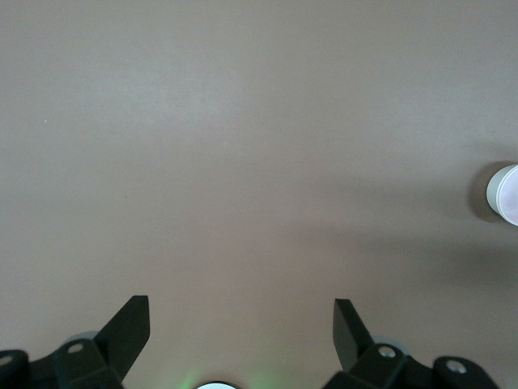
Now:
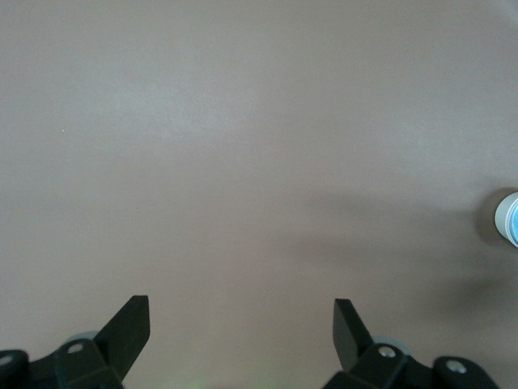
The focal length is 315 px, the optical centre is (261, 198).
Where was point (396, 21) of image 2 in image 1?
out of view
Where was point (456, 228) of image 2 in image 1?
[450, 206]
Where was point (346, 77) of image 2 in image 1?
[331, 53]
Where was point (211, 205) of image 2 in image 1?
[200, 191]
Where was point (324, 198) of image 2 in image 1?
[313, 179]
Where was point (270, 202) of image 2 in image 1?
[259, 185]
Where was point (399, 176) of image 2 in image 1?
[390, 154]
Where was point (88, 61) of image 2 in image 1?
[66, 47]
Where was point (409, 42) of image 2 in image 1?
[397, 13]
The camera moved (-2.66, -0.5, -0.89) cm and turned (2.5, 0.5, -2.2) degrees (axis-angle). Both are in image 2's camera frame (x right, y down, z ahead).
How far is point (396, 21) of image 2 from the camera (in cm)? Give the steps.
Match in image 1: out of view, so can't triangulate
Depth ≈ 56.9 cm
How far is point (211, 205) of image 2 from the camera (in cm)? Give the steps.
Match in image 1: (200, 191)
Lens distortion: small
Corrected for the turn = (200, 191) rotated by (-2.5, -0.5, 2.2) degrees = (197, 202)
Parallax in x = 197 − 211 = -14 px
Pixels from centre = 197 − 261 = -64 px
Depth = (focal length × move right − pixels from centre × move ahead) ÷ parallax = (315 × (-2.66) − (-64) × (-0.89)) ÷ (-14) = (-837.9 − 56.96) ÷ (-14) = -894.86 ÷ (-14) = 63.9 cm
